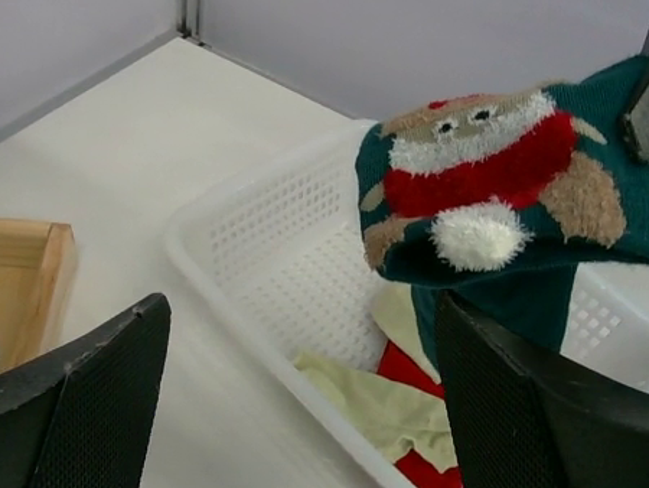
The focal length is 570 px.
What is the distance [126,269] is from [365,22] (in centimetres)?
43.2

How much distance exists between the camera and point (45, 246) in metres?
0.468

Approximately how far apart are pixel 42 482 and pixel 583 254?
0.117 meters

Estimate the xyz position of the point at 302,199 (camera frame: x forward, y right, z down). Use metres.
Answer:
(0.536, -0.022, -0.042)

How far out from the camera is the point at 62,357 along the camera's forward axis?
0.320 ft

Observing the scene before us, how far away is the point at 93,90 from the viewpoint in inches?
26.60

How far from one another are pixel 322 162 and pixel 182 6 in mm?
432

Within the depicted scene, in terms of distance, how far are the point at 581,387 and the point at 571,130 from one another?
7.4 cm

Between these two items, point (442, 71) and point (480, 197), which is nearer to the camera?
point (480, 197)

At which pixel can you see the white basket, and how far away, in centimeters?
(251,244), 50.9 centimeters

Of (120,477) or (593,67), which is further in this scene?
(593,67)

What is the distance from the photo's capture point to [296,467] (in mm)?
432

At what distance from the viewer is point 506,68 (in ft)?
2.188

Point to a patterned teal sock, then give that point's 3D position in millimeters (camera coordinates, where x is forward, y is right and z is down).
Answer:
(511,194), at (140, 45, -12)

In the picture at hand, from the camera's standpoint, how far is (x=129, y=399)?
11.4 cm

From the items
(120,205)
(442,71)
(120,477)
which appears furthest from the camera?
(442,71)

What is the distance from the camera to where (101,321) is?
18.89 inches

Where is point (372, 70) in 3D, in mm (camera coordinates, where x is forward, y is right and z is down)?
(750, 64, -231)

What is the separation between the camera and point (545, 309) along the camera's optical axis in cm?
16.1
